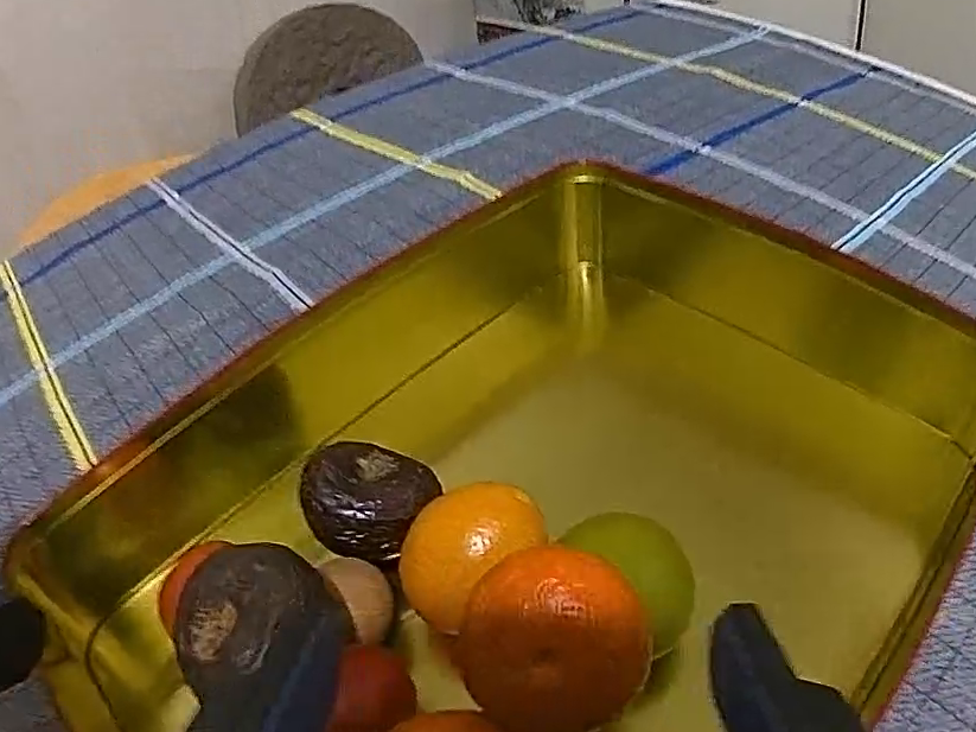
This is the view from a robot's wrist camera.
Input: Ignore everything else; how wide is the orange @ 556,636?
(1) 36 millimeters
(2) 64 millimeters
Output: 1
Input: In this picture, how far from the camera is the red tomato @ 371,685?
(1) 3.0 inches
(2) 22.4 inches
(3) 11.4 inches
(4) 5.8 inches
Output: 4
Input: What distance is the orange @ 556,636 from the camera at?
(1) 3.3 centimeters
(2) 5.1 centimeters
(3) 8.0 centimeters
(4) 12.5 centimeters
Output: 4
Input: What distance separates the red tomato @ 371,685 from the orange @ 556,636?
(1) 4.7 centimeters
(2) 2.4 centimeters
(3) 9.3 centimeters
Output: 1
